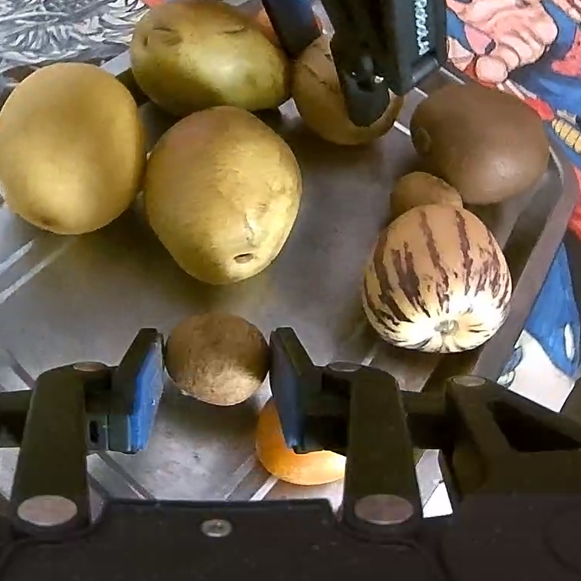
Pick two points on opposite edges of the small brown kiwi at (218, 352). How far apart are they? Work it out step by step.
Actual size ≈ 2.2 cm
Edges: (198, 398), (235, 316)
Size in pixels = sqrt((235 - 198)^2 + (398 - 316)^2) = 90 px
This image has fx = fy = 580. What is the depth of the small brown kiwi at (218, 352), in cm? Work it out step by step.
Depth = focal length * actual size / size in pixels = 580 * 2.2 / 90 = 14.2 cm
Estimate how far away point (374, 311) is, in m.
0.176
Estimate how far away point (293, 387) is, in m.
0.102
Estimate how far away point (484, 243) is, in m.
0.168
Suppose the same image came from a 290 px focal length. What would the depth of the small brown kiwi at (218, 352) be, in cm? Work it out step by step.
Depth = focal length * actual size / size in pixels = 290 * 2.2 / 90 = 7.1 cm
